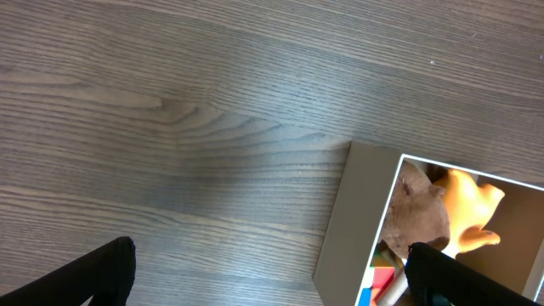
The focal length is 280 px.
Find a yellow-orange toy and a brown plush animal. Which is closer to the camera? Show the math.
Yellow-orange toy: pixel (471, 201), depth: about 29.1 cm
Brown plush animal: pixel (416, 222), depth: about 23.8 cm
Depths: 23.8 < 29.1
Closer to the camera: brown plush animal
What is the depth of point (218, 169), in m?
0.316
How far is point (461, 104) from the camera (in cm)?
34.4
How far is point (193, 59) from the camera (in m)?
0.295
